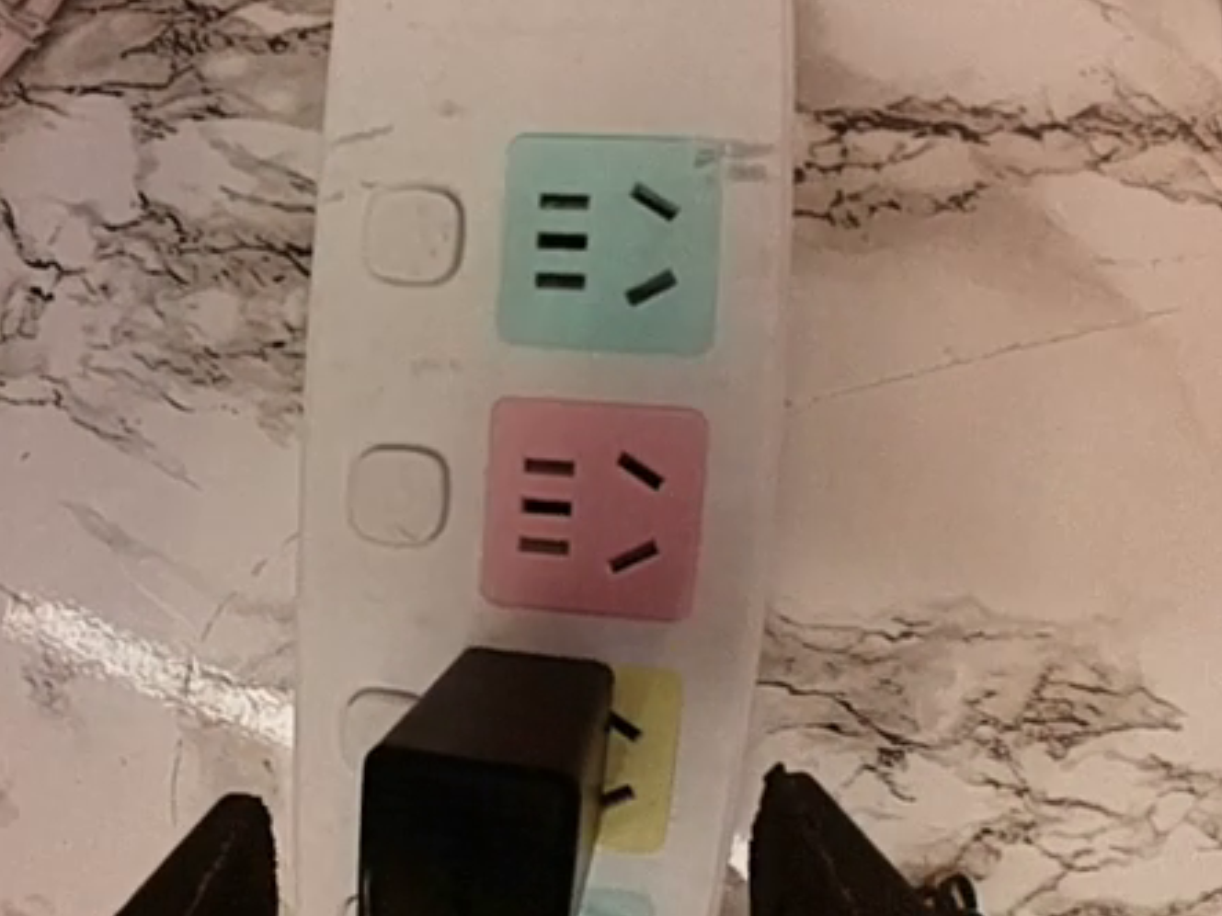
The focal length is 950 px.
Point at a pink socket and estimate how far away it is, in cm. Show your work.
Pixel: (591, 509)
Edge pixels: (487, 501), (702, 516)
Size in the image = sqrt((702 - 487)^2 + (516 - 501)^2) = 216 px
Physical size ≈ 3.4 cm
Depth = focal length * physical size / size in the image = 950 * 3.4 / 216 = 15.0 cm
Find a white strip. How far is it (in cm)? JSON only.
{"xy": [558, 17], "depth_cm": 14.8}
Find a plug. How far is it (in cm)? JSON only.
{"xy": [484, 820], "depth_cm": 10.0}
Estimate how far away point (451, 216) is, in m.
0.149
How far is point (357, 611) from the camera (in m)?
0.153
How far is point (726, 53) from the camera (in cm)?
14.3
